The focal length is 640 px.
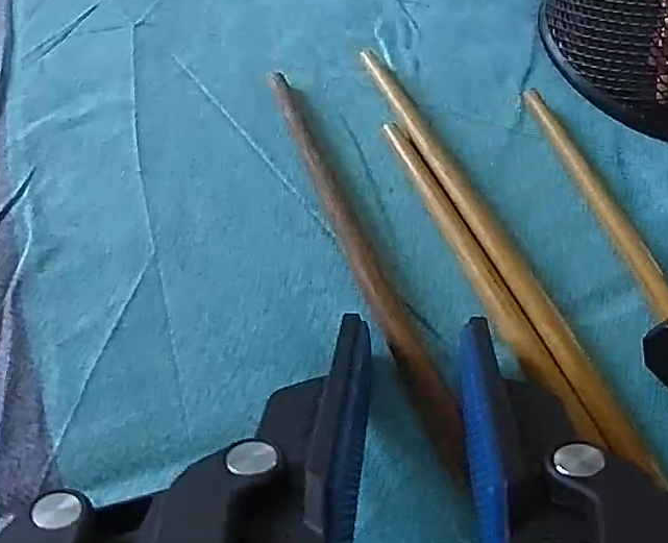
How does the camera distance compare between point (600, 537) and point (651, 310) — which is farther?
point (651, 310)

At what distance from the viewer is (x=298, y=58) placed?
0.532ft

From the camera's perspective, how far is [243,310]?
0.128m

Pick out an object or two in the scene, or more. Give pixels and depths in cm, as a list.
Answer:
- tablecloth (155, 4): 17.0 cm

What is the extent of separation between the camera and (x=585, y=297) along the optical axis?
0.132m

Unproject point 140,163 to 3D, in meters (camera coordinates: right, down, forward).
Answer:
(-0.046, -0.024, 0.144)

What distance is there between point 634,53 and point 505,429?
0.108 metres

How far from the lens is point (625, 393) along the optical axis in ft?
0.398

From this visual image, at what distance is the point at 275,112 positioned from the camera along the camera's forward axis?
153mm

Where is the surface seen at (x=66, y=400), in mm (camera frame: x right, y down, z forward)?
(-53, 27, 117)

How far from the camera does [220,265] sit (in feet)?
0.436

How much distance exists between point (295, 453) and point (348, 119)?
9.1 cm

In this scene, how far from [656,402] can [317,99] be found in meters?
0.107

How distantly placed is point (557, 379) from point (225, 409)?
6.4cm

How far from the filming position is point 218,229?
0.449 feet

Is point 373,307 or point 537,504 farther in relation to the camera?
point 373,307

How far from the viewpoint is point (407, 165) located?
14.6 cm
